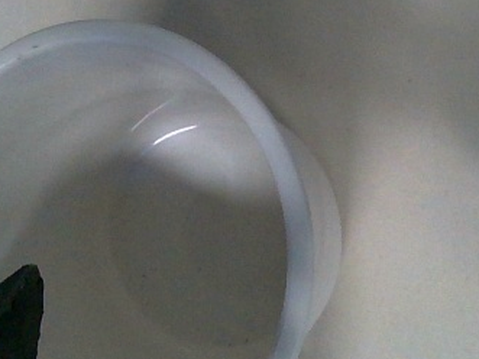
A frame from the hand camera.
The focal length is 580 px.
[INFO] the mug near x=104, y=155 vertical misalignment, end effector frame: down: 25 mm
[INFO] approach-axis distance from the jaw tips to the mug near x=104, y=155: 88 mm
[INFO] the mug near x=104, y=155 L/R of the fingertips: left
